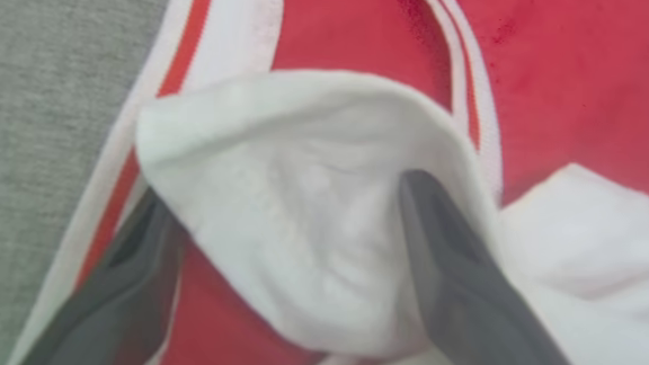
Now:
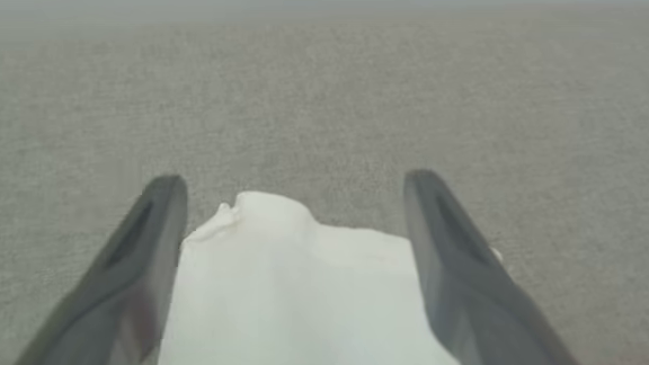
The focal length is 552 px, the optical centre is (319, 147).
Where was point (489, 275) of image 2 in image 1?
on the gripper
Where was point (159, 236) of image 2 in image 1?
on the gripper
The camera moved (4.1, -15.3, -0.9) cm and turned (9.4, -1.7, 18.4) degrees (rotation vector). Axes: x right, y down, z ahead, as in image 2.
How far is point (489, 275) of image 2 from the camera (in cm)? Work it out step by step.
In image 1: it moves with the camera, so can't triangulate
Depth ≈ 7.9 cm
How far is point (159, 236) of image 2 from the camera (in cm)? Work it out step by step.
In image 1: it moves with the camera, so can't triangulate
Depth ≈ 8.7 cm
